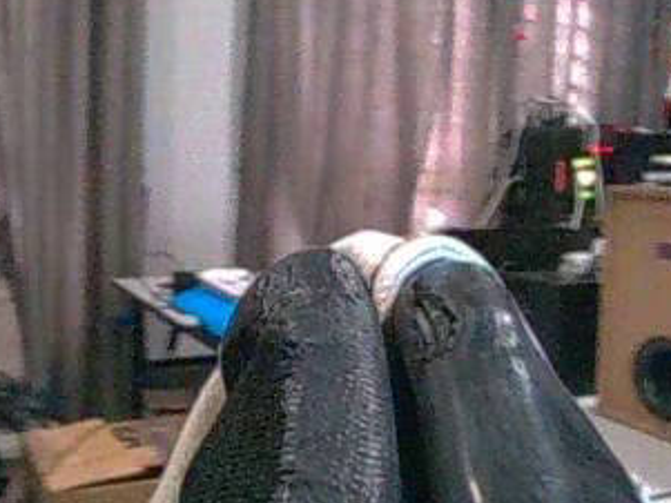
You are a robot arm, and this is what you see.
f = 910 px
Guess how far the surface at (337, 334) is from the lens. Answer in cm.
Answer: Close to 7.8 centimetres.
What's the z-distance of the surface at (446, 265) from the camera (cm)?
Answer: Somewhere near 9.0 centimetres.
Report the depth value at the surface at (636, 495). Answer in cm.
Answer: It's about 7.0 centimetres away.
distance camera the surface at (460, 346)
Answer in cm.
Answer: Roughly 7.7 centimetres from the viewpoint.
